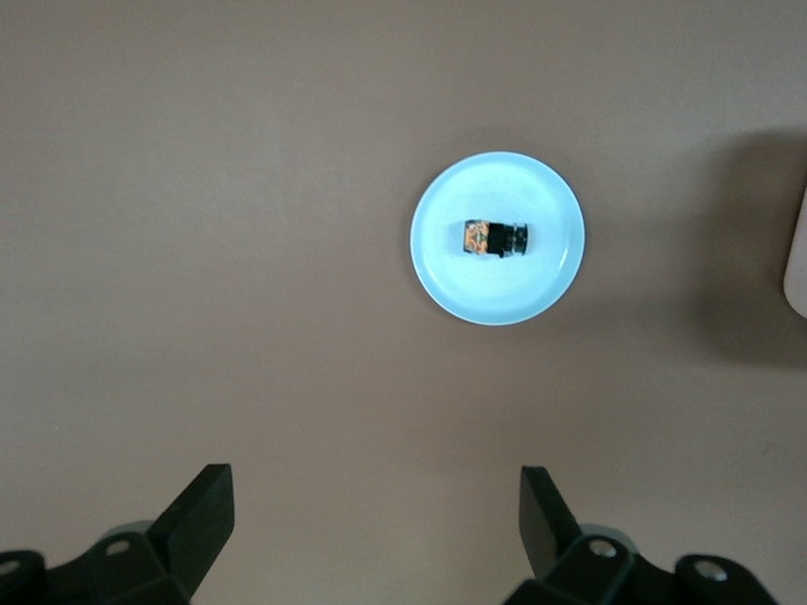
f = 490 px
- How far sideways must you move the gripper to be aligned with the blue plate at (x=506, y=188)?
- Right 11.6 centimetres
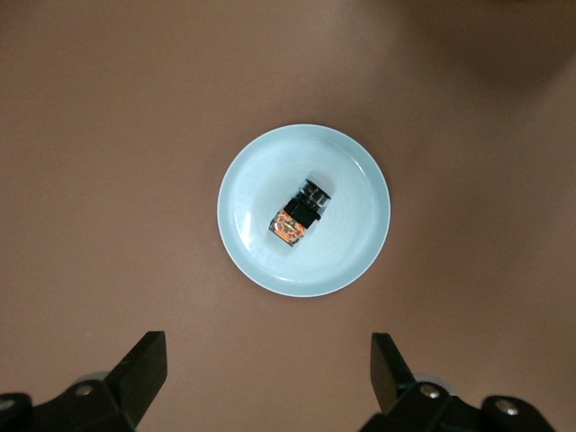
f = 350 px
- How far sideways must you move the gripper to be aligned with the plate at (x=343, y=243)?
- Right 6.9 centimetres
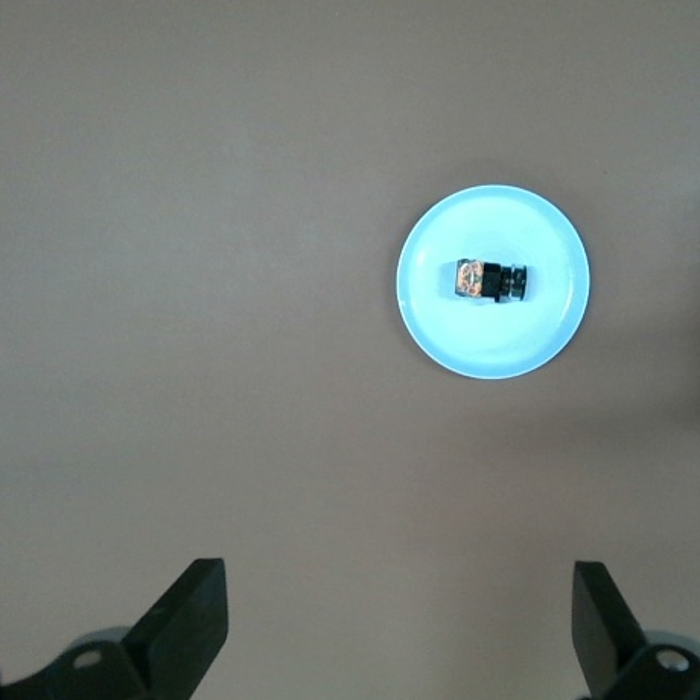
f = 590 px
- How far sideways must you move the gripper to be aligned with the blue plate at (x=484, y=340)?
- Right 5.7 centimetres
